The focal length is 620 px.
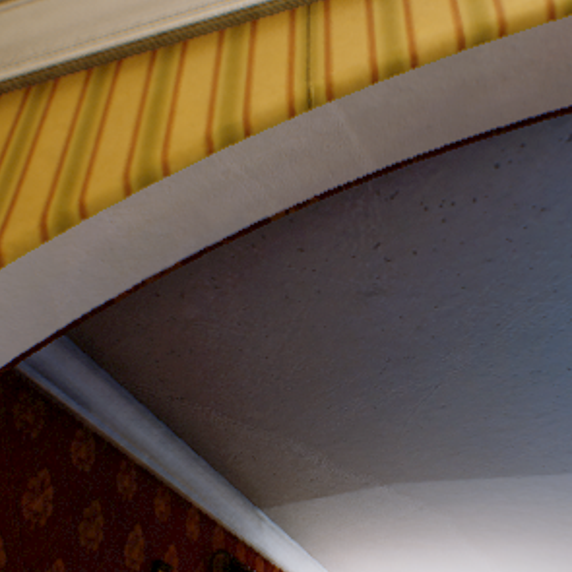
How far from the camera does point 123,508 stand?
2.99m

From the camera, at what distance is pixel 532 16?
1164mm

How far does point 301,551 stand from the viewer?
4.93m

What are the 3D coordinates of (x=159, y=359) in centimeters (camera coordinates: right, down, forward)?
(-55, 35, 284)

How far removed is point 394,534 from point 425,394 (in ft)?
7.22

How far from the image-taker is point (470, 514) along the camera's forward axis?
4.31 m

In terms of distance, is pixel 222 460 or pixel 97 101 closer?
pixel 97 101

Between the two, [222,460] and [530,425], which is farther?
[222,460]

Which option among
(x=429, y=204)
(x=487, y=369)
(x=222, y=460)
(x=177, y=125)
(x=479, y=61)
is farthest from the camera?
(x=222, y=460)

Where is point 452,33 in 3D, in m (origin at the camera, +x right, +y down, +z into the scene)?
(0.31, -0.45, 1.19)

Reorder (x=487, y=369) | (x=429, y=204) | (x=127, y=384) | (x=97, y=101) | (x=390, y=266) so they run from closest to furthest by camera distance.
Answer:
(x=97, y=101) → (x=429, y=204) → (x=390, y=266) → (x=487, y=369) → (x=127, y=384)

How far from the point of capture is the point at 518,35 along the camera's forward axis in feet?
3.88

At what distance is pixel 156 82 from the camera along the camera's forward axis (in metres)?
1.43

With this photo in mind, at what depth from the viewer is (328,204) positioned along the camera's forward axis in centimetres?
211

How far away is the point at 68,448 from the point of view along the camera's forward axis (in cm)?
274

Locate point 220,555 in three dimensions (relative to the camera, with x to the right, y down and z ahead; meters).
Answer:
(-0.41, 1.69, 3.71)

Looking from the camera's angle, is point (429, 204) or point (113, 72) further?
point (429, 204)

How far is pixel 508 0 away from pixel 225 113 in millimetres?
559

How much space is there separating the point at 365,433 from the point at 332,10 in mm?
2428

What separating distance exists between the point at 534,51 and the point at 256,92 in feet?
1.73

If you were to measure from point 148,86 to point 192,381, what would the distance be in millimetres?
1779

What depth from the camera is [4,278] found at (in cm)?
126

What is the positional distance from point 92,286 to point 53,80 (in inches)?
21.2
